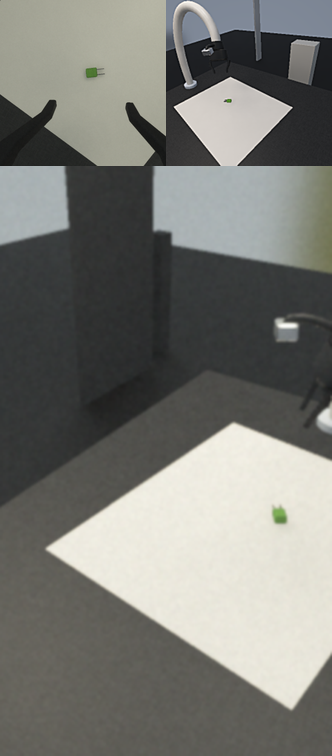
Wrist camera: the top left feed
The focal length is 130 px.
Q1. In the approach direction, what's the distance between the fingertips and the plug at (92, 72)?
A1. About 16.9 centimeters.

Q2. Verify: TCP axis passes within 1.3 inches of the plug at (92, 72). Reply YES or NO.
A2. NO.

